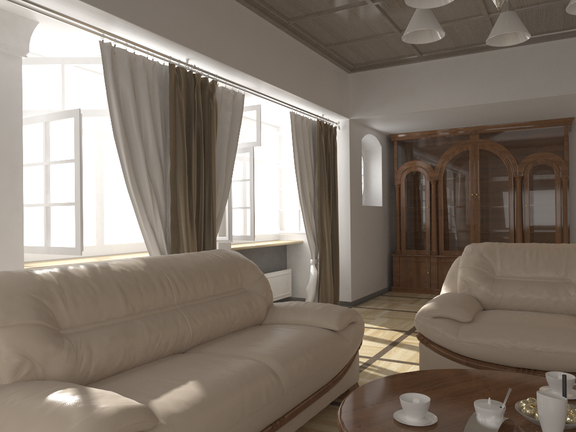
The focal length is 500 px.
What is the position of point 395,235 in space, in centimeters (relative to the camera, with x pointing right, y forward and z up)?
(166, 771, -30)

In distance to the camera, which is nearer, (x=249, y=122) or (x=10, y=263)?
(x=10, y=263)

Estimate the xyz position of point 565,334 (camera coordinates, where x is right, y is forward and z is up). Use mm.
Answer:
(1548, 2782, -663)

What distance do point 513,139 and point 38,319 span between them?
6.24 m

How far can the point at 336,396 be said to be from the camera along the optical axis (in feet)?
9.18

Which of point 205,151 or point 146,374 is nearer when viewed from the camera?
point 146,374

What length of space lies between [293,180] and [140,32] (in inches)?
138

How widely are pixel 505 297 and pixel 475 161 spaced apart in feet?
12.3

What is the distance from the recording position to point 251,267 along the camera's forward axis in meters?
3.15

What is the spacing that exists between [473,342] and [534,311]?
2.14 ft

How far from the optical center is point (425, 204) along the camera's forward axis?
7.09 meters

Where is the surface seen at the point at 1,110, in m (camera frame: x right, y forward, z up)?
(-1.66, 2.89, 0.61)

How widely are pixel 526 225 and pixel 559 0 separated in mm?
3084

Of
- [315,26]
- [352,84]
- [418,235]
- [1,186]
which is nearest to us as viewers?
[1,186]

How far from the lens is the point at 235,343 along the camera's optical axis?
2.47 meters

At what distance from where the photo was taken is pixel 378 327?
196 inches

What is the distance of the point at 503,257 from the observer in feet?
11.6

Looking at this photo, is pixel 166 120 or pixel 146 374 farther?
pixel 166 120

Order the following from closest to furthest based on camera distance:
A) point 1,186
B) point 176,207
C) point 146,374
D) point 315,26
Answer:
point 146,374
point 1,186
point 176,207
point 315,26

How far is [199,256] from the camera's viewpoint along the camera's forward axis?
292cm

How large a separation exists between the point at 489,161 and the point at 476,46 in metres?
1.89

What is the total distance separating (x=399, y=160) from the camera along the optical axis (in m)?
7.28

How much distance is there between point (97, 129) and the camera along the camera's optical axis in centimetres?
405
